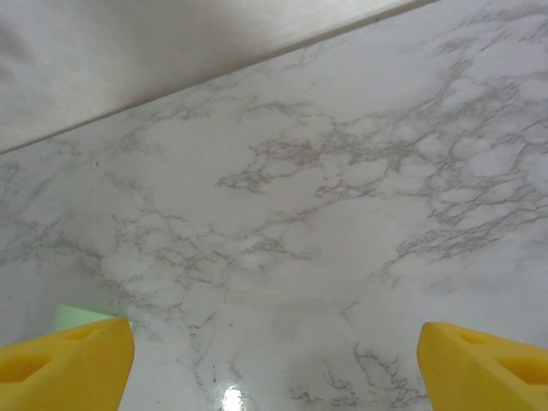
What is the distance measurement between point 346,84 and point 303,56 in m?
0.077

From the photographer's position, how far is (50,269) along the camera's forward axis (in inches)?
16.81

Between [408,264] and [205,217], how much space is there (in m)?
0.202

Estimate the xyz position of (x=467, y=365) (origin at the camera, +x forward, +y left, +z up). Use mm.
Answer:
(71, -41, -33)

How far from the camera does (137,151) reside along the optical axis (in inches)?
17.88

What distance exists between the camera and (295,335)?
26.0 cm

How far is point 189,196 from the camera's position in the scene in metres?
0.374

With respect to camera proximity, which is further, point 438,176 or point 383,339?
point 438,176

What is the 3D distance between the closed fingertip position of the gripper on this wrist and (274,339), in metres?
0.186

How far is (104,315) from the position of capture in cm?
35.4

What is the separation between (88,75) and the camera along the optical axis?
0.464m

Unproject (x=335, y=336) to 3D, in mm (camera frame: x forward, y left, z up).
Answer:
(248, -45, -94)

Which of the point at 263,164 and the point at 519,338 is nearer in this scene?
the point at 519,338

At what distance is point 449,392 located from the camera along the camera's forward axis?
0.078 metres

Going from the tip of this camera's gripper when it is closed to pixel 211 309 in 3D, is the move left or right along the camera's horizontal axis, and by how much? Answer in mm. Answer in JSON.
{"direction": "left", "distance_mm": 56}

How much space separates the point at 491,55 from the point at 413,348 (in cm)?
25.5

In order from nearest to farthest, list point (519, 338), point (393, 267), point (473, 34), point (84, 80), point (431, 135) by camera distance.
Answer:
1. point (519, 338)
2. point (393, 267)
3. point (431, 135)
4. point (473, 34)
5. point (84, 80)

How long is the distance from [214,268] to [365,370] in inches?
6.23

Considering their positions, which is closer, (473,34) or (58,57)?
(473,34)

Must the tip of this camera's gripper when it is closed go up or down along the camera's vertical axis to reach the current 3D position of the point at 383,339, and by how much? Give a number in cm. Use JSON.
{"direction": "down", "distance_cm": 5.5}

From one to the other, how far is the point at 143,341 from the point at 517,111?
37.7cm

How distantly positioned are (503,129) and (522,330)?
0.149 metres

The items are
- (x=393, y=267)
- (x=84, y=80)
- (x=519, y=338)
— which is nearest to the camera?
(x=519, y=338)

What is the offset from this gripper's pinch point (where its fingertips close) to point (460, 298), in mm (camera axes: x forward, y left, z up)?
(131, -124, -24)

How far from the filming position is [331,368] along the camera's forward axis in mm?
239

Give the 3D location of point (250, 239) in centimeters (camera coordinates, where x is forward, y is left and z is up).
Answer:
(31.6, 2.2, -2.9)

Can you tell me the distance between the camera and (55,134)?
58.3 cm
